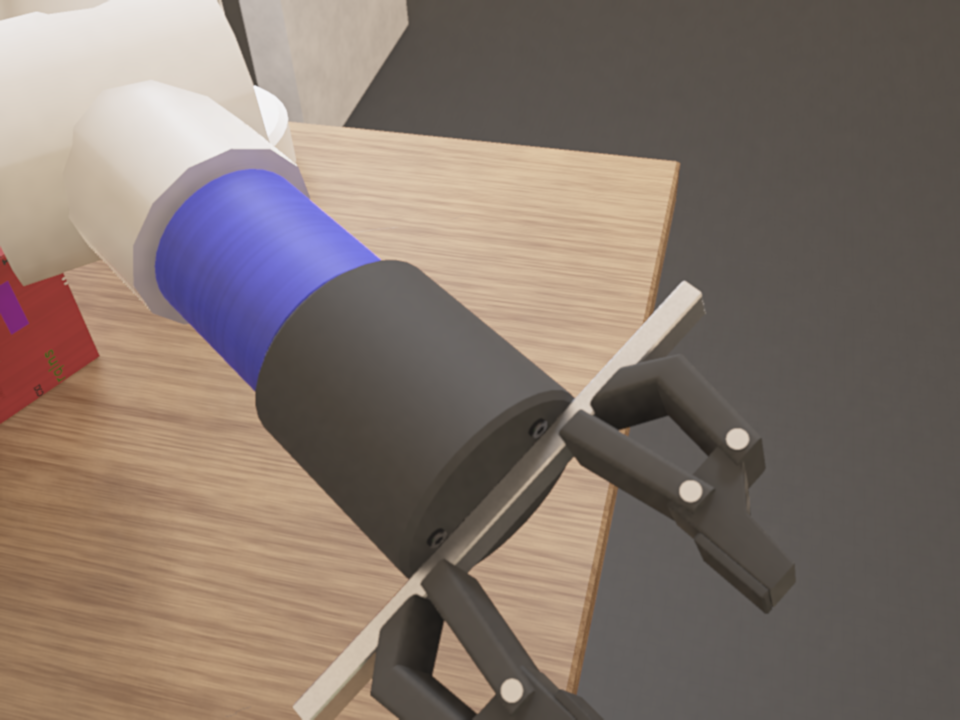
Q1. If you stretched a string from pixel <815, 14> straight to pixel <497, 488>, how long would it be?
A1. 2.17 meters

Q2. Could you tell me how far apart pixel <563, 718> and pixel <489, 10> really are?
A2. 2.19 meters

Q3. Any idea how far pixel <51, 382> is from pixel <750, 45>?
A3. 1.88 meters

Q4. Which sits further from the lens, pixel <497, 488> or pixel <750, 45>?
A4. Pixel <750, 45>

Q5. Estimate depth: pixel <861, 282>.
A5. 1.52 meters

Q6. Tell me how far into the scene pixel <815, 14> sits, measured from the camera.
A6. 2.14 meters

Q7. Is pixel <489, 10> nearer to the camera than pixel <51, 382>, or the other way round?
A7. Pixel <51, 382>

